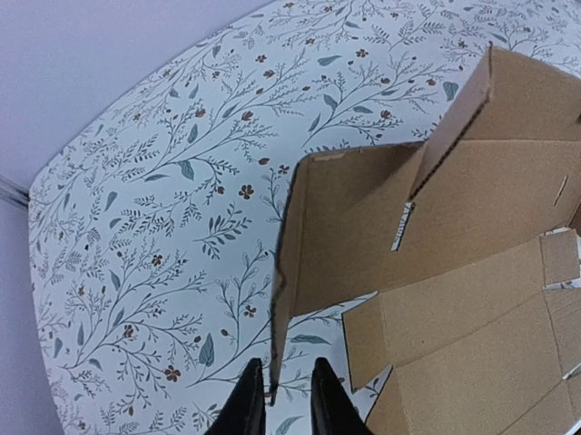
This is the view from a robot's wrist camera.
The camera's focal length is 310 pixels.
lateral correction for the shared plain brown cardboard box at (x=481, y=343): right
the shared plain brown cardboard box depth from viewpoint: 0.186 m
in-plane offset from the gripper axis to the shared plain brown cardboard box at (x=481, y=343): right 0.145 m, down 0.081 m
